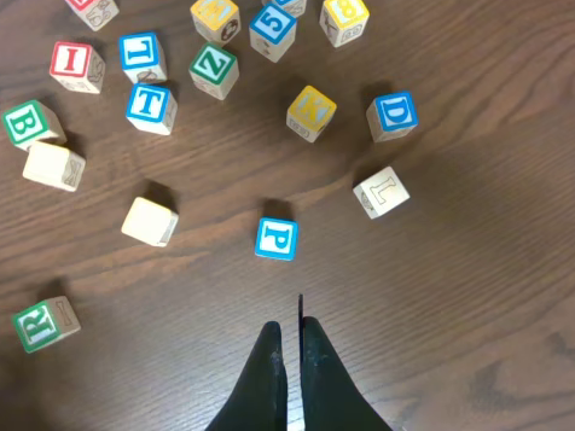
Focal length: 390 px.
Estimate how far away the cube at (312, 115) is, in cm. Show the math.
Actual span ~ 3.3 cm
Opposite edges: (293, 101), (325, 125)
Span in pixels = sqrt((325 - 293)**2 + (125 - 101)**2) = 40 px
Distance from the camera = focal length * actual span / span in pixels = 390 * 3.3 / 40 = 32.2 cm
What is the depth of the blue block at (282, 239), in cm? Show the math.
Actual span ~ 3.1 cm
Opposite edges: (257, 235), (296, 242)
Span in pixels = sqrt((296 - 257)**2 + (242 - 235)**2) = 40 px
Distance from the camera = focal length * actual span / span in pixels = 390 * 3.1 / 40 = 30.2 cm
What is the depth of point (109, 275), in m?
0.328
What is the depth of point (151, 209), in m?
0.306
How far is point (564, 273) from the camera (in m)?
0.345
